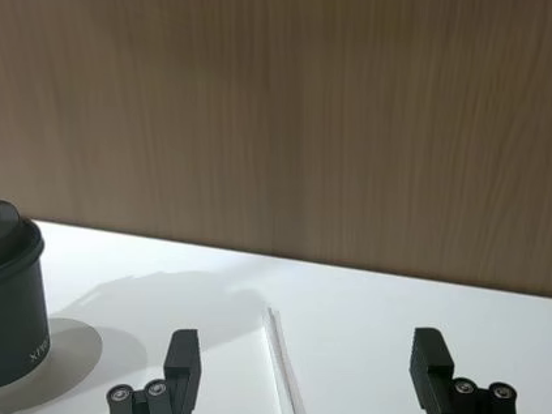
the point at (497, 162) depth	37.4 centimeters
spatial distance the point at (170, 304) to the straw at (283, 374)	12.2 centimeters
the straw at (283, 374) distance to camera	35.2 centimeters
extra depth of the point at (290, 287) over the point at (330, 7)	8.2 centimeters
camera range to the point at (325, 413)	32.5 centimeters
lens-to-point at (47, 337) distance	35.7 centimeters
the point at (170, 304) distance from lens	42.2 centimeters
